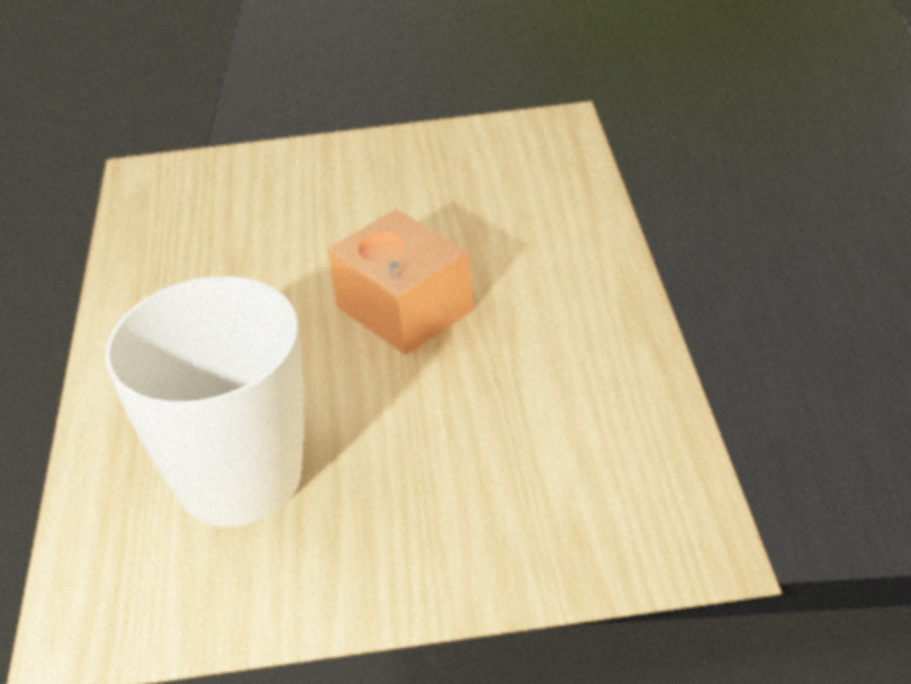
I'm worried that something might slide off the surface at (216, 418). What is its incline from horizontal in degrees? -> 87°
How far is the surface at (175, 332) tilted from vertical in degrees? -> 5°
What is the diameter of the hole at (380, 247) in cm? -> 2.9cm
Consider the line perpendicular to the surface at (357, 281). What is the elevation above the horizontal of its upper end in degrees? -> 1°
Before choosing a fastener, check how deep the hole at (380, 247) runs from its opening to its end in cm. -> 0.6cm
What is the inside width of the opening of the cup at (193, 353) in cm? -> 9.5cm
